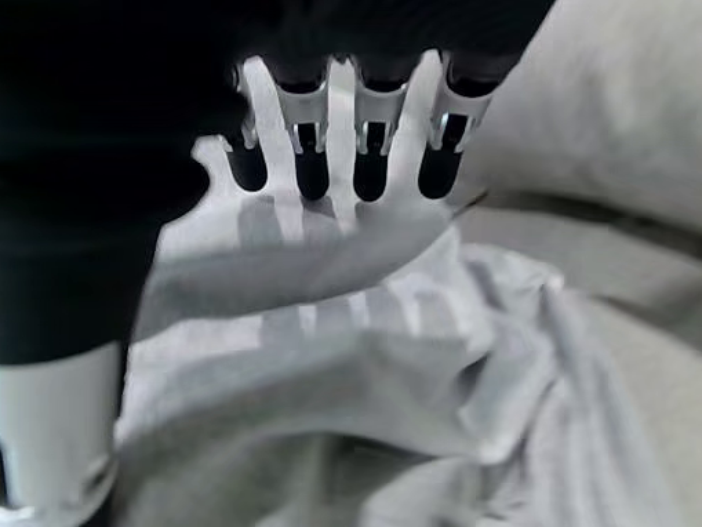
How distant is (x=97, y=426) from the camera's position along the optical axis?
0.342 feet

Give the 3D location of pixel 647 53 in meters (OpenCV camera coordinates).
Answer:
(0.163, -0.117, 0.252)

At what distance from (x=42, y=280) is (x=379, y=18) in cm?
6.7

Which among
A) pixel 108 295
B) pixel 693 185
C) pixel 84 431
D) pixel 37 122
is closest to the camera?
pixel 37 122

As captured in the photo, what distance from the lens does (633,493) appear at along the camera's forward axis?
19.8 cm

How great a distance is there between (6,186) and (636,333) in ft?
1.00

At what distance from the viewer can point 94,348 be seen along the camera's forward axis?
0.293ft

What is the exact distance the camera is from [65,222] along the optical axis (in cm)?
5.9

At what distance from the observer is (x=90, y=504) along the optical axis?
0.12 meters

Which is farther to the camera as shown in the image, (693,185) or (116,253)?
(693,185)

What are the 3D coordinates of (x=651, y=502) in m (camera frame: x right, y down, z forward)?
(0.128, 0.102, 0.195)

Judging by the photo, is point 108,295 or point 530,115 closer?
point 108,295

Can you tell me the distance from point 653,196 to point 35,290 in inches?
13.73

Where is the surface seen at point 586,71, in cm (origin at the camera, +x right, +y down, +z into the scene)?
(14.5, -11.9, 27.9)

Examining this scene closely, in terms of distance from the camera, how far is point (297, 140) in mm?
158

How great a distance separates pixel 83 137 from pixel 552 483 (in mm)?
220

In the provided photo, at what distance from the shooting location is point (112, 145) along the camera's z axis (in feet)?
0.19

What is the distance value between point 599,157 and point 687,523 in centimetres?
22.0

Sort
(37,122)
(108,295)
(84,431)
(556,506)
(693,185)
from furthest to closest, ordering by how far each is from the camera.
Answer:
1. (693,185)
2. (556,506)
3. (84,431)
4. (108,295)
5. (37,122)

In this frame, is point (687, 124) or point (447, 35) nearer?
point (447, 35)

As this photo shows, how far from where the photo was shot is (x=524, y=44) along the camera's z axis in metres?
0.09

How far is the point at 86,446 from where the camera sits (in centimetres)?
10.4

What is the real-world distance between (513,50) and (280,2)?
0.168ft
